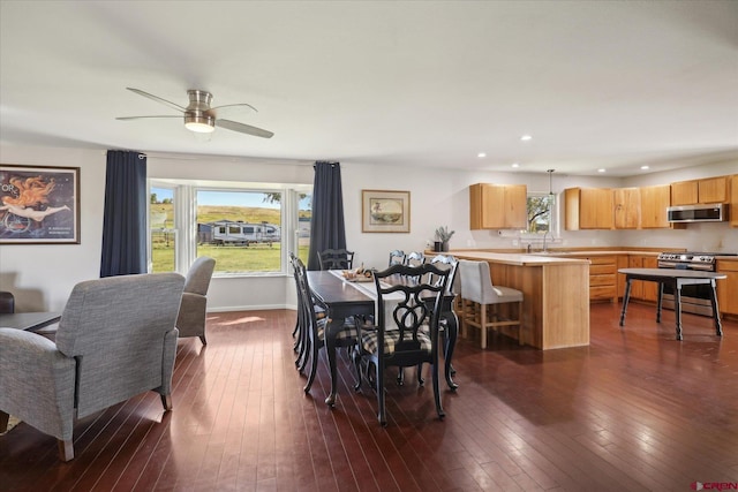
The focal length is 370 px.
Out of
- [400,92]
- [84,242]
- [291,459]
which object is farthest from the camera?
[84,242]

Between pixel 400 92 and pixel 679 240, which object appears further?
pixel 679 240

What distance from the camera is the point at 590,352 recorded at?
3.65 m

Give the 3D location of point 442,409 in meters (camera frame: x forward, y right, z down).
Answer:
(2.44, 0.49, 1.09)

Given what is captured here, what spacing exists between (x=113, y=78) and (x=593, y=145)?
5099mm

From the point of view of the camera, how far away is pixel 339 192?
5598 millimetres

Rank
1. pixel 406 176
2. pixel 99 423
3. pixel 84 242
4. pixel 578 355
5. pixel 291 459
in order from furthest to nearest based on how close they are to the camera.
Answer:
pixel 406 176, pixel 84 242, pixel 578 355, pixel 99 423, pixel 291 459

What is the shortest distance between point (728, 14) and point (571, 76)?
2.77 ft

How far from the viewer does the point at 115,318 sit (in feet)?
6.79

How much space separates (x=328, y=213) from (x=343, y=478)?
4116mm

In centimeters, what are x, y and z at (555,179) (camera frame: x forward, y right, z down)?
(684, 346, -124)

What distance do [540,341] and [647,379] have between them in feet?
3.15

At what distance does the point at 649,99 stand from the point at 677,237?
439cm

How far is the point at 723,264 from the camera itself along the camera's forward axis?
502cm

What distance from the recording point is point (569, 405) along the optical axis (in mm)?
2525

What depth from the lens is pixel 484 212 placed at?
20.1 ft

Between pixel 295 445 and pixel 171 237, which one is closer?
pixel 295 445

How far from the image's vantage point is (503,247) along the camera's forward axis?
6.63m

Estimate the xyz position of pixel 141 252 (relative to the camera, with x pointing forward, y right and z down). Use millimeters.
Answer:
(4848, -3002, 91)

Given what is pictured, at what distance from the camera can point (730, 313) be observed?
495 cm

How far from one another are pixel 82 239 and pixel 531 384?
549 centimetres

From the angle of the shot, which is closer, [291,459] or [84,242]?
[291,459]

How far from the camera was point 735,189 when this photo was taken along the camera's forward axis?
5.16 metres
